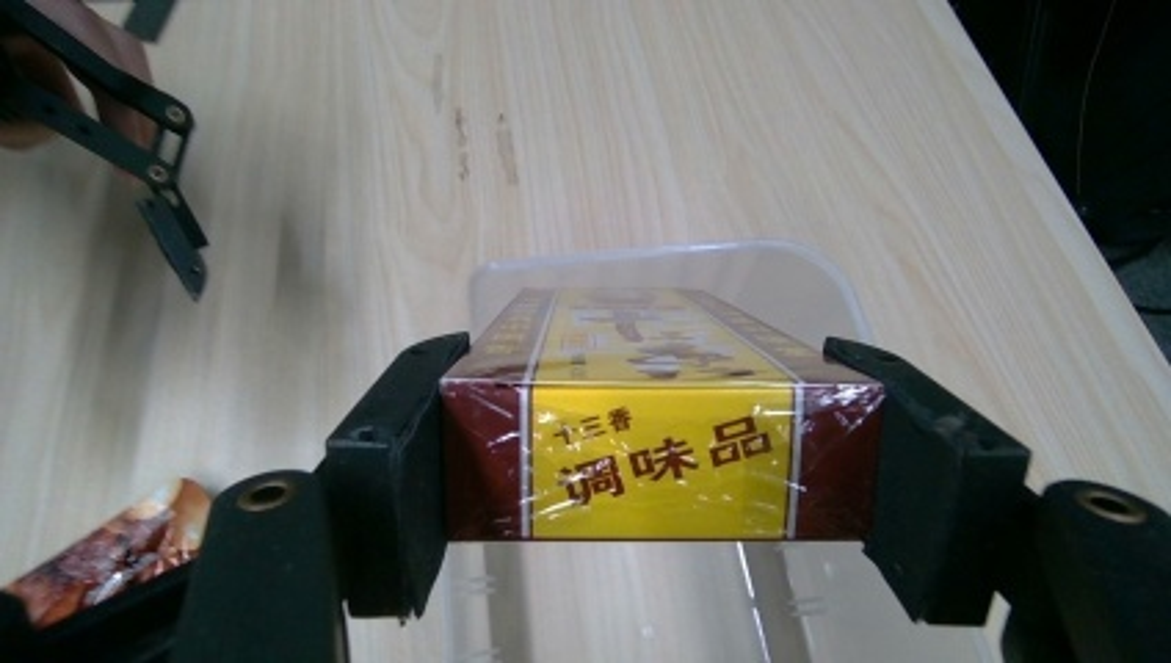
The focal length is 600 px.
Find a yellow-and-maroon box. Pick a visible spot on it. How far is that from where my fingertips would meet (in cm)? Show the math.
Where the fingertips would meet: pixel (632, 367), depth: about 11.2 cm
Yellow-and-maroon box: pixel (653, 421), depth: about 7.7 cm
Ahead = object depth - fingertip depth = 7.7 - 11.2 = -3.5 cm
Right of the fingertips: about 0.0 cm
Down from the fingertips: about 0.5 cm
Total distance = sqrt(ahead^2 + right^2 + down^2) = sqrt((-3.5)^2 + 0.0^2 + 0.5^2) = 3.5 cm
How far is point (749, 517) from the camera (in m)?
0.080
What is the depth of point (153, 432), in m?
0.254
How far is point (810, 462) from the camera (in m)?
0.079
